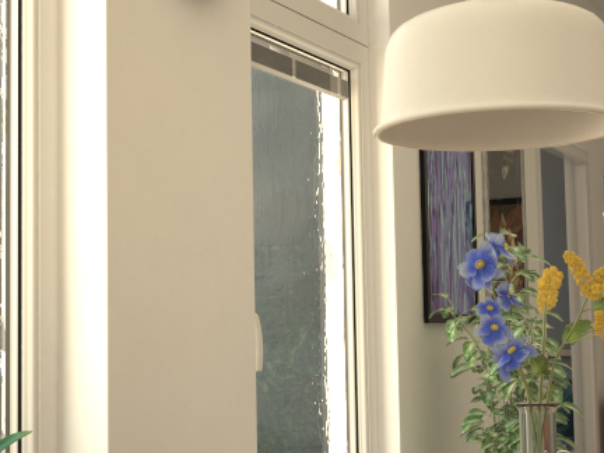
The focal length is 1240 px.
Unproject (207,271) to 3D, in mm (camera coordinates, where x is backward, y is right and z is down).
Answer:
(-3175, -242, 117)

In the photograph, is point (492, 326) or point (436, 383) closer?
point (492, 326)

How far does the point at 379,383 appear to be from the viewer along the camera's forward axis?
4259 mm

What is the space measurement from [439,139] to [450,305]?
3486 mm

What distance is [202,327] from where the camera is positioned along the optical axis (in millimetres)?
3133

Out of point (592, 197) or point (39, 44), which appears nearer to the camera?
point (39, 44)

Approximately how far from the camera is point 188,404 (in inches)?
120

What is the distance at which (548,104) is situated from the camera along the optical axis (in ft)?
3.35

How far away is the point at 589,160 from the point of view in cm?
671

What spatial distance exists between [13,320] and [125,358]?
0.27 metres

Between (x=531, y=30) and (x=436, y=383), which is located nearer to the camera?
(x=531, y=30)

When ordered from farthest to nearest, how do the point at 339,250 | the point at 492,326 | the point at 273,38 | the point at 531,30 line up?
the point at 339,250 → the point at 273,38 → the point at 492,326 → the point at 531,30

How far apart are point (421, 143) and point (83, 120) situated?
176 centimetres

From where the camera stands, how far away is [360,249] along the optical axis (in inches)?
167

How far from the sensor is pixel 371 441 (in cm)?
420

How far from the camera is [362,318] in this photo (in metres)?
4.22

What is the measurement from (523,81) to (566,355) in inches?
279

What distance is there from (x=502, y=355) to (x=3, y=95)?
1778 millimetres

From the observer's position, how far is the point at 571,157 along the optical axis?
6.39 m

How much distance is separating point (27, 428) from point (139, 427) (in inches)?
10.2

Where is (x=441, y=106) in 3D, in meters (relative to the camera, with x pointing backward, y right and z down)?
(-1.04, 0.12, -0.10)

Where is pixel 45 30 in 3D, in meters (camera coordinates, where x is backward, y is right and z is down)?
(-2.87, -0.60, -0.46)

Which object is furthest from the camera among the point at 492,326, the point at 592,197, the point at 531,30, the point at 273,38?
the point at 592,197
